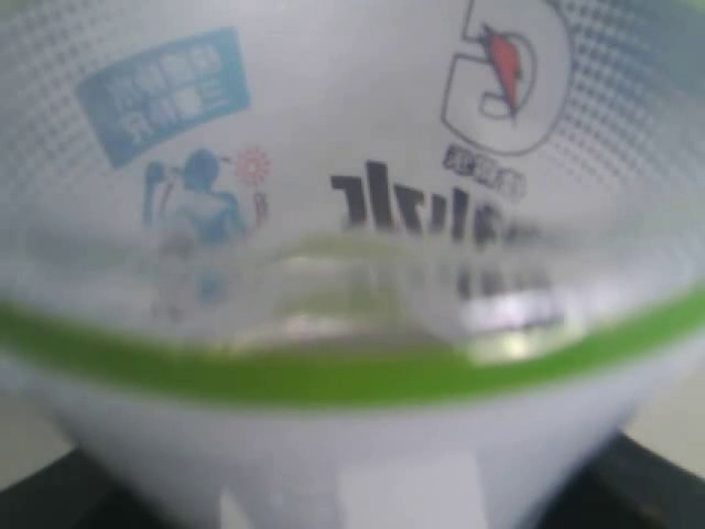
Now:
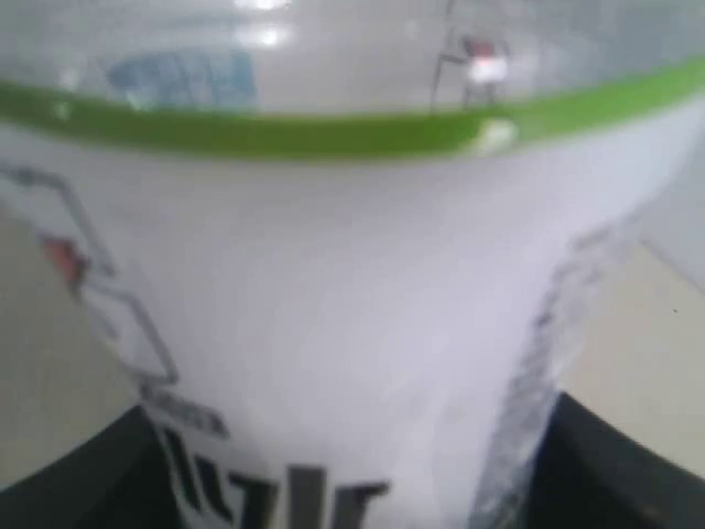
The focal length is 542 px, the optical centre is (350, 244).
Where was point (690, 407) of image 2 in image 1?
[676, 402]
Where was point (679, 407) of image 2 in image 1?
[665, 402]
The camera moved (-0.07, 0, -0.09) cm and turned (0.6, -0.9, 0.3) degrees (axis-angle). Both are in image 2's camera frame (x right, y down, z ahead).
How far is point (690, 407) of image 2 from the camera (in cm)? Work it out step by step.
Match in image 1: (676, 402)
Lens distortion: small
Corrected for the turn = (676, 402) rotated by (-0.6, 0.9, -0.3) degrees = (690, 408)
Parallax in y = 408 - 407 = 1 px, too small to triangulate
Depth ~ 23.8 cm
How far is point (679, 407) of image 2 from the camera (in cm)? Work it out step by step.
Match in image 1: (665, 402)
Lens distortion: small
Corrected for the turn = (665, 402) rotated by (-0.6, 0.9, -0.3) degrees = (678, 408)
Parallax in x = 678 - 679 = -1 px, too small to triangulate
Depth ~ 23.6 cm
